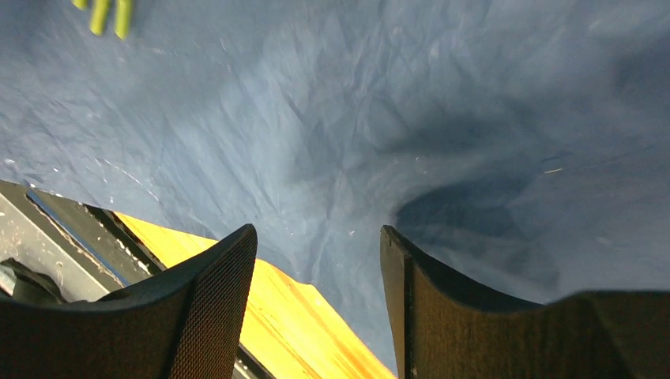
pixel (137, 188) z distance from camera	240 millimetres
distance between pixel (137, 188) and pixel (222, 178)	88 millimetres
farther from viewpoint pixel (461, 193) vs pixel (644, 31)	pixel (461, 193)
direct distance pixel (348, 212)–pixel (461, 193)	56 millimetres
camera-to-pixel (397, 212) distance	156 millimetres
pixel (397, 212) to pixel (644, 31) dist	100 millimetres
pixel (222, 178) range from camera	194 millimetres
